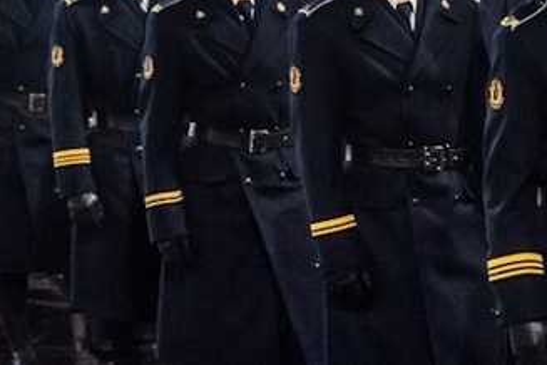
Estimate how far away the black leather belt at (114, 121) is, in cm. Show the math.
Edge pixels: (89, 121), (139, 123)
Actual size ≈ 22.0 cm
Apparent size = √((139 - 89)² + (123 - 121)²) = 50 px
Focal length ≈ 2500 px
Distance = focal length · actual size / apparent size = 2500 · 22.0 / 50 = 1100.0 cm
